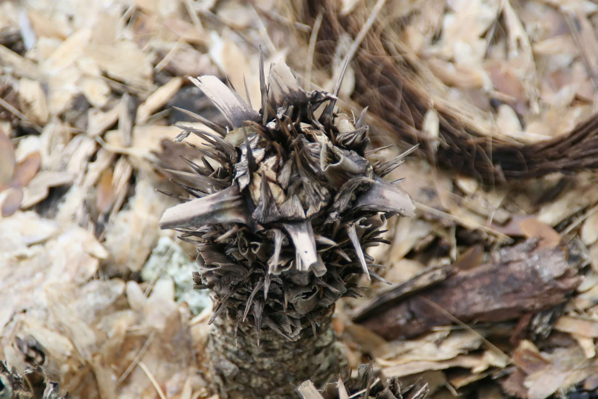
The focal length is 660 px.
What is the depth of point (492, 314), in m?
0.317
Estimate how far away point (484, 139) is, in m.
0.341
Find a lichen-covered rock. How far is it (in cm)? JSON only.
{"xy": [177, 271], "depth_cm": 33.8}
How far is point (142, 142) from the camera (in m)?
0.356
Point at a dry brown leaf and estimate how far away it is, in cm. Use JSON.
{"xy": [43, 186], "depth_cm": 35.0}
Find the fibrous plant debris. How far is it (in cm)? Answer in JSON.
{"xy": [480, 293], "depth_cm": 31.9}
